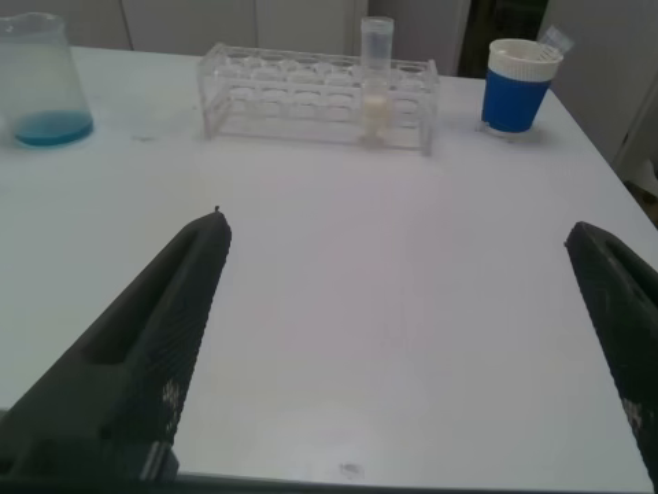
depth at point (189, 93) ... 56.5 centimetres
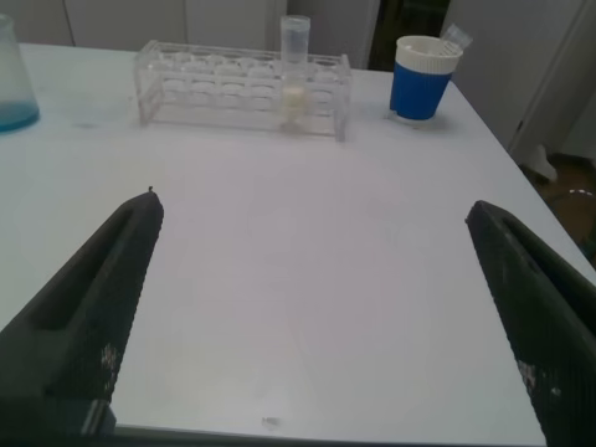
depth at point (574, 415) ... 7.2 centimetres
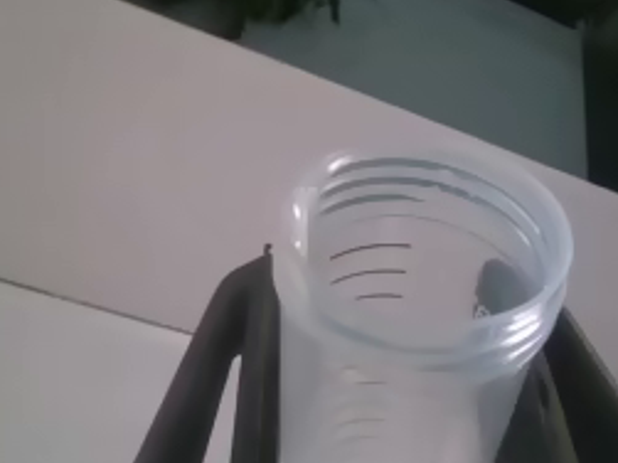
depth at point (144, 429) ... 102.4 centimetres
